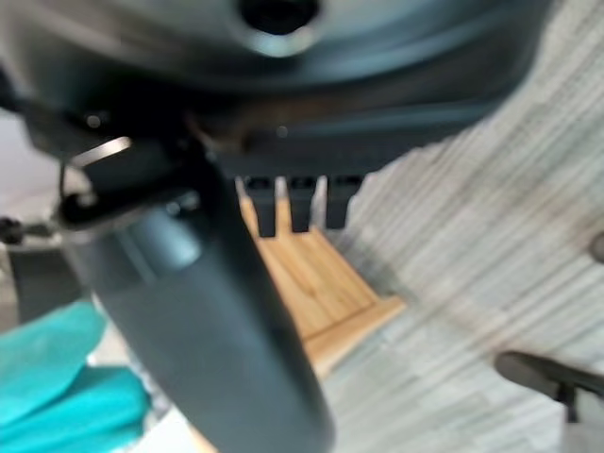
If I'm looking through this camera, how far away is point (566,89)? Roughly 16.8 inches.
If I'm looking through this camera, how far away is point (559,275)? Roughly 18.7 inches.
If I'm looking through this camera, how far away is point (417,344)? Roughly 25.9 inches.
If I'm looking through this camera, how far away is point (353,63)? Roughly 1.8 inches.
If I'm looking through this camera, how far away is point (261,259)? Roughly 3.5 inches.
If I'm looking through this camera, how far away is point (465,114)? Roughly 2.1 inches.
